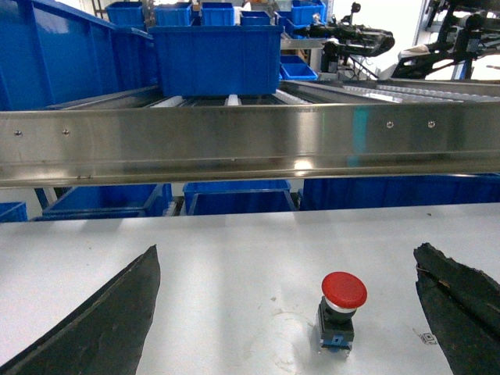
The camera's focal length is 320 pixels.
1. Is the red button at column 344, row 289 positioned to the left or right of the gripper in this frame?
The answer is right.
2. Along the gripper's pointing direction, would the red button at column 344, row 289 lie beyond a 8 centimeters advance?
yes
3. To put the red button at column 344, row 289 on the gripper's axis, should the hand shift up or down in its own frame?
Go down.
